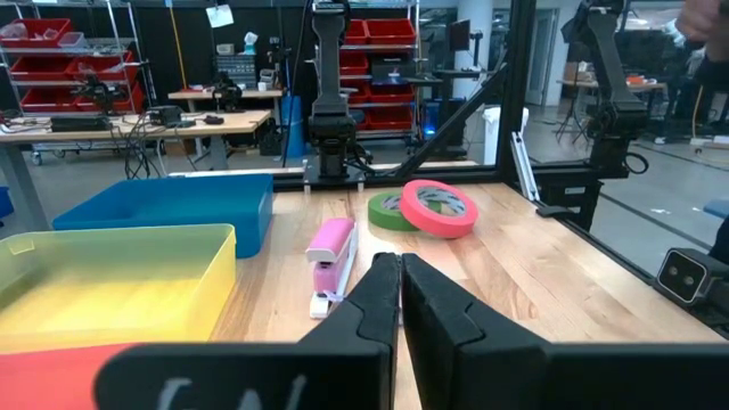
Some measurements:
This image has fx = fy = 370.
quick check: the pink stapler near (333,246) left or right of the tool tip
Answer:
Left, judging by the image.
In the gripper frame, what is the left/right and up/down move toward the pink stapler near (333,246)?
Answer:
Move 4.3 cm to the left and 9.7 cm down.
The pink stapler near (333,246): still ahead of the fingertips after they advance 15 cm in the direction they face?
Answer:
yes
